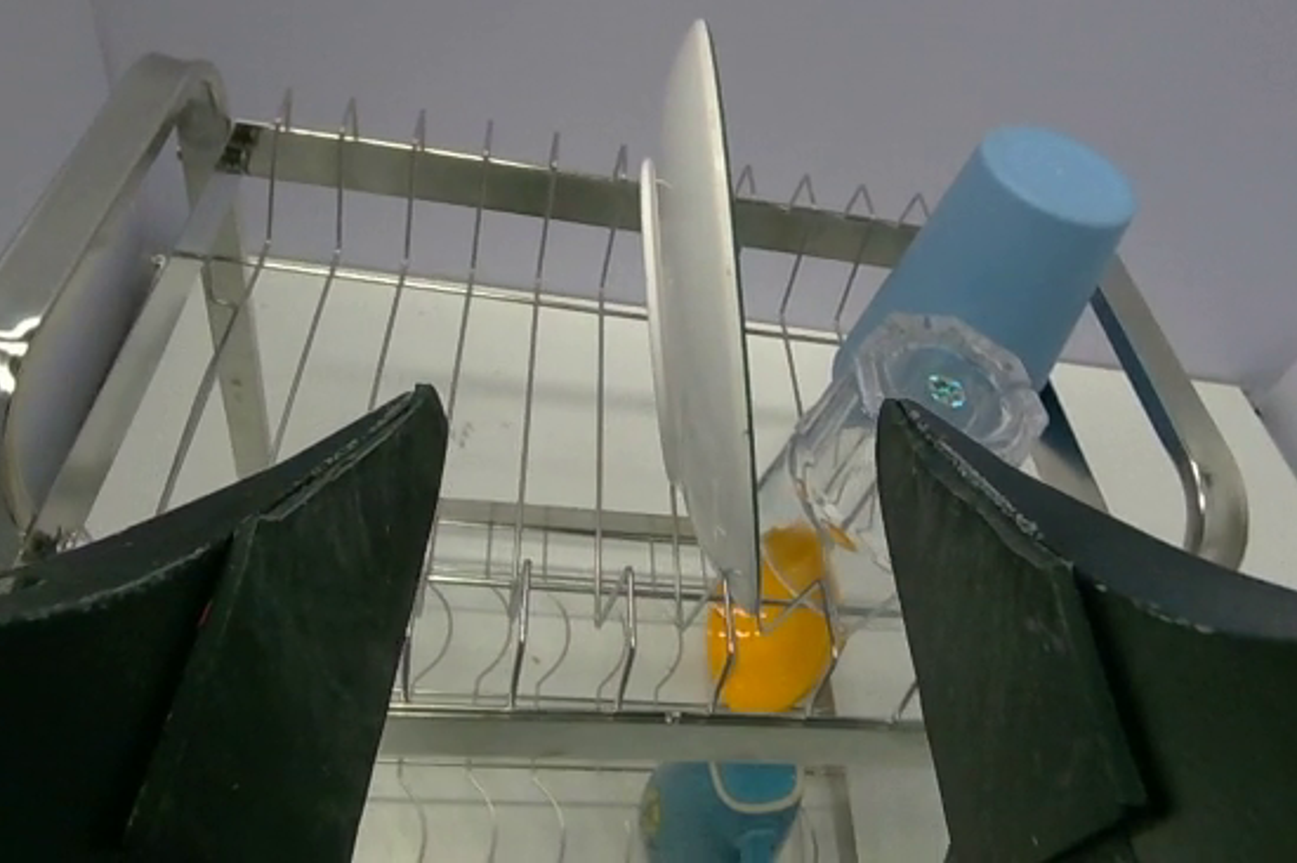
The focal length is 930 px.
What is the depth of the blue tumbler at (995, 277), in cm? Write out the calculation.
True size: about 6.8 cm
Edges: (917, 236), (1077, 322)
Apparent size = sqrt((1077 - 917)^2 + (322 - 236)^2) = 182 px
Distance = focal length * true size / apparent size = 930 * 6.8 / 182 = 34.7 cm
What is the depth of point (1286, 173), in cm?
84.2
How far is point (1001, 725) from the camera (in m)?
0.091
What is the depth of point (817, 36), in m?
0.717
